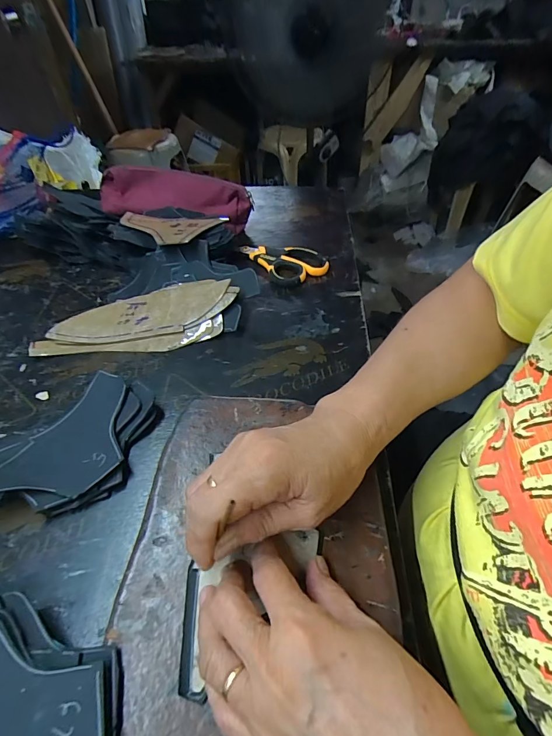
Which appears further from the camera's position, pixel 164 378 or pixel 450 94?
pixel 450 94

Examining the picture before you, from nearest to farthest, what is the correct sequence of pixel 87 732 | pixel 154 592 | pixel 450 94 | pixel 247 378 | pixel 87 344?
pixel 87 732, pixel 154 592, pixel 247 378, pixel 87 344, pixel 450 94

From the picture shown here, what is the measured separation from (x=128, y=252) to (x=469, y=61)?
167.8 centimetres

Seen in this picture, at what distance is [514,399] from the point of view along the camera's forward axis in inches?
8.60

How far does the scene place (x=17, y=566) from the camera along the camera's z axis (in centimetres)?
27.7

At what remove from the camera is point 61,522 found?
0.979ft

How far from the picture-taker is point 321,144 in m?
1.275

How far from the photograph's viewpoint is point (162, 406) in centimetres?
37.1

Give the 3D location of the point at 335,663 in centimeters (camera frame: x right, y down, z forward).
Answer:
(2.6, 12.7, 16.3)

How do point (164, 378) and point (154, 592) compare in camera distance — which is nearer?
point (154, 592)

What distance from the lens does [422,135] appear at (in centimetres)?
171.4

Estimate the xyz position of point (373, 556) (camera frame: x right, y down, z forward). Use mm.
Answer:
(65, 126, 253)

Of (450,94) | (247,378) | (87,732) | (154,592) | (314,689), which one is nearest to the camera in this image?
(314,689)

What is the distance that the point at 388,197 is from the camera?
1811 millimetres

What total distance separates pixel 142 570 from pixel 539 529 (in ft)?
0.772

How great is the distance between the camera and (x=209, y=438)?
1.059 ft

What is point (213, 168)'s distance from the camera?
78.36 inches

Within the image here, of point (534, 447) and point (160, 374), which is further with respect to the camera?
point (160, 374)

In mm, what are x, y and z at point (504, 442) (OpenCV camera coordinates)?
(133, 44, 221)

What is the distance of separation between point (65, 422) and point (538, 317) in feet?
1.301

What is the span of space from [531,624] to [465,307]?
21.2 cm

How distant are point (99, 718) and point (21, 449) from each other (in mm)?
211

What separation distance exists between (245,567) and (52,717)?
0.119 metres
